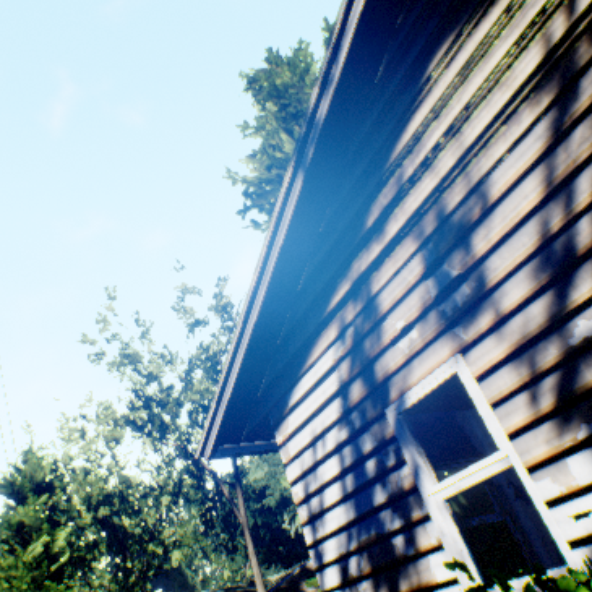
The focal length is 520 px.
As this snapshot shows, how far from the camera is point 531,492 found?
386 centimetres

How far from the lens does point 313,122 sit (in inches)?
204

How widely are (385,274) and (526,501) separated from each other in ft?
15.2

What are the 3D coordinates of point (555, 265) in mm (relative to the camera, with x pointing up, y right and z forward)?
(216, 1678, 3728)

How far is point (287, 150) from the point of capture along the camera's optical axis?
1506cm

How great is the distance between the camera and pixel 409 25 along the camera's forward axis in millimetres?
4847

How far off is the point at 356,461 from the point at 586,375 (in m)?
2.51

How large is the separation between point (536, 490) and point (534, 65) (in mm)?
2911

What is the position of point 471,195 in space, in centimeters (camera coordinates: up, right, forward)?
(80, 134, 428)

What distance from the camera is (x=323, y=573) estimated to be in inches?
231

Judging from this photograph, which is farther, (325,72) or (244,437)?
(244,437)

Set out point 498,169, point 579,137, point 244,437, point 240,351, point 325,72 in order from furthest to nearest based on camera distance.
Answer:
point 244,437
point 240,351
point 325,72
point 498,169
point 579,137

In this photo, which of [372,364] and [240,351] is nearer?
[372,364]

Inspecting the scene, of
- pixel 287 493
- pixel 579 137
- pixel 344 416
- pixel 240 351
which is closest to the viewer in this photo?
pixel 579 137

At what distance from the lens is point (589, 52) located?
3537 millimetres

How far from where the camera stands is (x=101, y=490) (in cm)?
3364

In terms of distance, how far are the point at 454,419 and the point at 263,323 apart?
350 centimetres

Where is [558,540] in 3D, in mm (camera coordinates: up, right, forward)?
(-1555, 1641, 3706)

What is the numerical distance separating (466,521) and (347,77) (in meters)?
5.78

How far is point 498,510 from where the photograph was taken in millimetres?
7713

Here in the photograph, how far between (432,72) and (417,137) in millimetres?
547

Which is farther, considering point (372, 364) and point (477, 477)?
point (372, 364)

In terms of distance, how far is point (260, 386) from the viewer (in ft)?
23.4
